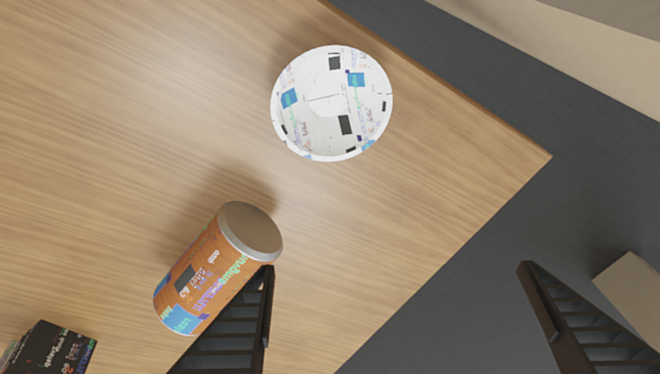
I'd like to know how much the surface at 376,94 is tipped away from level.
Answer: ~43°
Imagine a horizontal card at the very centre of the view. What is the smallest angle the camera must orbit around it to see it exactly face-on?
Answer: ~36°
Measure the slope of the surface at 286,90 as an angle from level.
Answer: ~44°
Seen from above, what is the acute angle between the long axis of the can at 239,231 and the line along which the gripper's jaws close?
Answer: ~50°
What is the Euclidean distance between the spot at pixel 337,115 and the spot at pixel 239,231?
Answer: ~0.124 meters
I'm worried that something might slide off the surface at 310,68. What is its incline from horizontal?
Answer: ~40°
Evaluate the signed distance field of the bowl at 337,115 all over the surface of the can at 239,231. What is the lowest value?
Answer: ~0.075 meters
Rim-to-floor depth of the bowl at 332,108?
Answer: ~0.021 meters
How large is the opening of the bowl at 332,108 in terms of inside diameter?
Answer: ~0.083 meters
